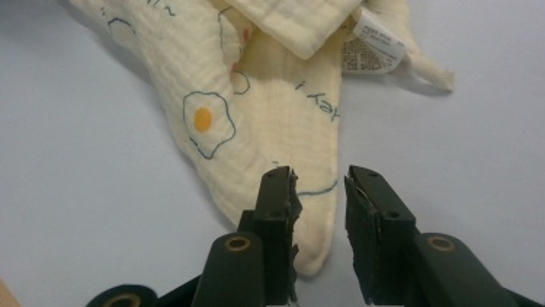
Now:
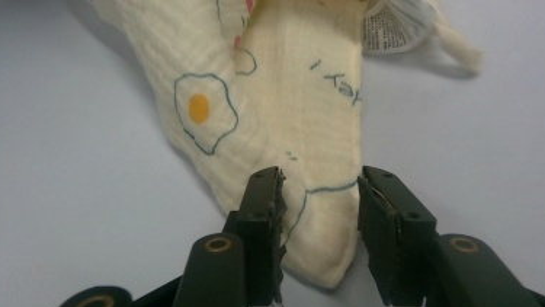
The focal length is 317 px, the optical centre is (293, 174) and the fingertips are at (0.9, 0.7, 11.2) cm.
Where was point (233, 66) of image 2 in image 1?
[231, 87]
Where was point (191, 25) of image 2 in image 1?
[199, 52]
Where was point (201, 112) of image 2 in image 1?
[204, 123]
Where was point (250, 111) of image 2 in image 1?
[245, 125]
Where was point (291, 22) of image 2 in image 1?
[279, 50]
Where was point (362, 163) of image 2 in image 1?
[342, 168]
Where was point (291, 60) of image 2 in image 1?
[279, 82]
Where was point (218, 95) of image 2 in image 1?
[220, 109]
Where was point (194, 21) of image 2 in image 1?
[202, 48]
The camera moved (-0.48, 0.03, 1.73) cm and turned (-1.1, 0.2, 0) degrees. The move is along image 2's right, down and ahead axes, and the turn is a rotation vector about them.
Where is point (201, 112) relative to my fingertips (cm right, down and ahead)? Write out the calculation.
Match in image 1: (204, 123)
Lens distortion: small
Without the rotation = (204, 123) rotated by (1.1, -0.2, 0) degrees = (203, 117)
Parallax in y = 117 - 112 = 5 px, too small to triangulate
Depth ≈ 10.6 cm
Right of the camera = (x - centre x) × depth / focal length = (201 - 293) × 10.6 / 317 = -3.1 cm
Down from the camera = (y - centre y) × depth / focal length = (112 - 174) × 10.6 / 317 = -2.1 cm
From the fingertips = (right, down, depth) - fingertips = (-3.1, -2.1, 10.6) - (0.9, 0.7, 11.2) = (-4.0, -2.8, -0.6) cm
Between the fingers? no
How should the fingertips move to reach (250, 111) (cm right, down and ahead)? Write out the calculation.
Match in image 1: (245, 125)
Lens distortion: small
Without the rotation = (245, 125) rotated by (1.1, -0.2, 0) degrees = (244, 119)
Parallax in y = 119 - 111 = 8 px, too small to triangulate
Depth ≈ 11.2 cm
Right of the camera = (x - centre x) × depth / focal length = (250 - 293) × 11.2 / 317 = -1.5 cm
Down from the camera = (y - centre y) × depth / focal length = (111 - 174) × 11.2 / 317 = -2.2 cm
From the fingertips = (right, down, depth) - fingertips = (-1.5, -2.2, 11.2) - (0.9, 0.7, 11.2) = (-2.4, -2.9, 0.0) cm
Between the fingers? no
